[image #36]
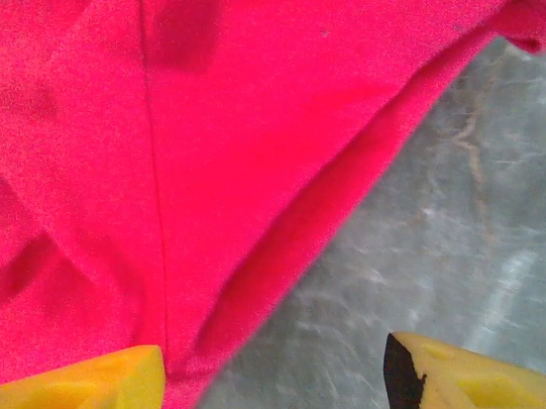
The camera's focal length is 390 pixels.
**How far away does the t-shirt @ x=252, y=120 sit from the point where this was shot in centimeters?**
Around 14.7cm.

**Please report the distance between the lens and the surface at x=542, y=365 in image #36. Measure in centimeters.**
Around 15.2cm.

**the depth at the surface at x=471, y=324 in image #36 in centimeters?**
Around 15.6cm.

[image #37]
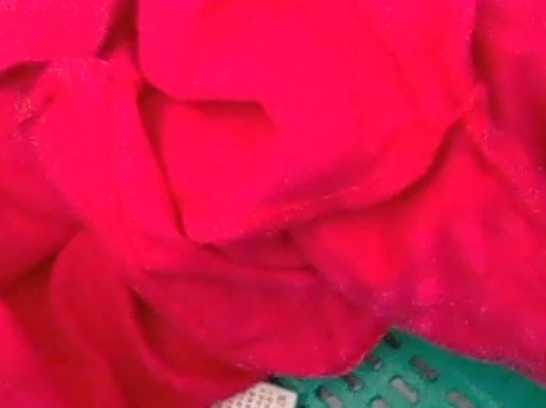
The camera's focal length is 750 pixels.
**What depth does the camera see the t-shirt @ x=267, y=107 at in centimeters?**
Around 16.9cm.

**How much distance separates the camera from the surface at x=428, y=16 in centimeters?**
Around 17.0cm.

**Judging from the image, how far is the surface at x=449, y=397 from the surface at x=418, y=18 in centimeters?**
Around 11.6cm.

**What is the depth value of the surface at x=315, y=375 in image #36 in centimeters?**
Around 15.7cm.

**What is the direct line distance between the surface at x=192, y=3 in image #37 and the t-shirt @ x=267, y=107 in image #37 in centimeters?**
Around 3.3cm.

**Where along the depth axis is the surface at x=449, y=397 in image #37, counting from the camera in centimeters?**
Around 22.5cm.

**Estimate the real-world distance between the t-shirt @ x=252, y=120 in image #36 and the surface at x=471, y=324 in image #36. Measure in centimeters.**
Around 11.9cm.

